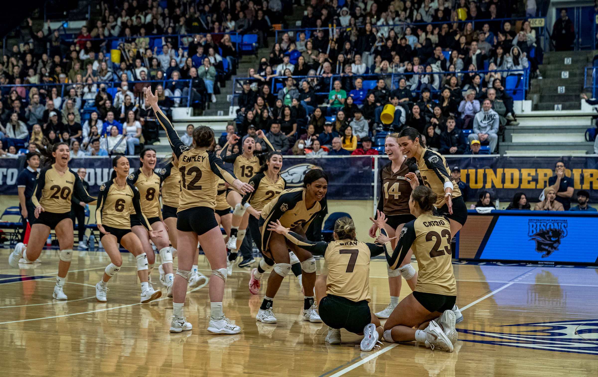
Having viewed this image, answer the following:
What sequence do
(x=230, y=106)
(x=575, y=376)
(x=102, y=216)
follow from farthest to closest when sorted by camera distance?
(x=230, y=106), (x=102, y=216), (x=575, y=376)

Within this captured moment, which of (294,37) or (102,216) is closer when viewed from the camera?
(102,216)

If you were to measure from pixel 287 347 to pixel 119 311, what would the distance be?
2.89m

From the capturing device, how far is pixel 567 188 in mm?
12570

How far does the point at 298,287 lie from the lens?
926cm

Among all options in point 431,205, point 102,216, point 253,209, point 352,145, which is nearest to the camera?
point 431,205

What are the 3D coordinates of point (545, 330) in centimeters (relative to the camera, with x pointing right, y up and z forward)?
(264, -152, 608)

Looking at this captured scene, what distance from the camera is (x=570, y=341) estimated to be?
5.63 metres

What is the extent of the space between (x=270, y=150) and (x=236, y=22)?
12638 mm

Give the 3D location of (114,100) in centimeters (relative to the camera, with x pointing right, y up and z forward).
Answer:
(-632, 303, 1945)

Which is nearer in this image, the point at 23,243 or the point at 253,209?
the point at 253,209

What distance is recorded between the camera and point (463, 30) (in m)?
17.9

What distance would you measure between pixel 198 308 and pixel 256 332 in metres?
1.64

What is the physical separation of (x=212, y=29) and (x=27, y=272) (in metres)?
13.7

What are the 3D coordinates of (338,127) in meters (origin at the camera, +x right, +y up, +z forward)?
(1.09, 1.68, 15.68)

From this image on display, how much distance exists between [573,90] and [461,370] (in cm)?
1515

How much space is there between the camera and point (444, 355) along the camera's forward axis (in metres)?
5.06

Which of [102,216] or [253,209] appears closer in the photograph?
[253,209]

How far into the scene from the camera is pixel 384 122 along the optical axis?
15.6 m

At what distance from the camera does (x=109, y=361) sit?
191 inches

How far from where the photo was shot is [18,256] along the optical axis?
10602 mm

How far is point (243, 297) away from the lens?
827cm

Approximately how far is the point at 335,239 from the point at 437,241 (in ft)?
3.29
